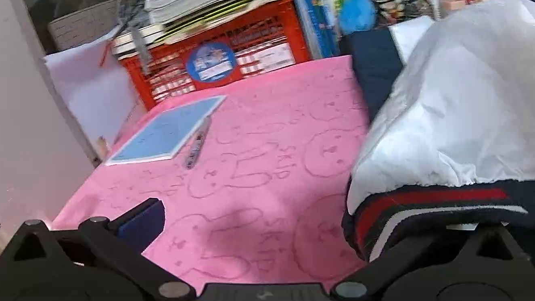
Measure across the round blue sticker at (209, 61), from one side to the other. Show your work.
True size ≈ 7.5 cm
Opposite edges: (203, 44), (217, 80)
Size in pixels = √((217 - 203)² + (80 - 44)²) = 39 px
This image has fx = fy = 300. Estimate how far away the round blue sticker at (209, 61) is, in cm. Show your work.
Depth = focal length · true size / size in pixels = 300 · 7.5 / 39 = 57.7 cm
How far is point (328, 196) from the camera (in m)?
0.232
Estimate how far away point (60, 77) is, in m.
0.423
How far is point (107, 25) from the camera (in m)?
0.572
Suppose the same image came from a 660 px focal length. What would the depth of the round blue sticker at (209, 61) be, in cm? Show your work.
Depth = focal length · true size / size in pixels = 660 · 7.5 / 39 = 126.9 cm
